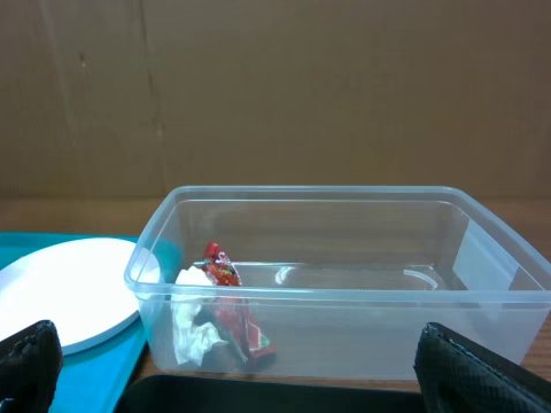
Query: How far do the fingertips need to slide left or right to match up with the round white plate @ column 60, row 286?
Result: left 0.197 m
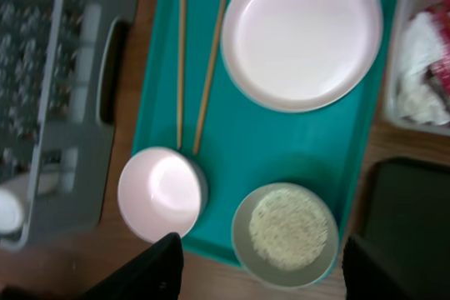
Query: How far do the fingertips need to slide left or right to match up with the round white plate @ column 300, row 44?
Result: right 0.045 m
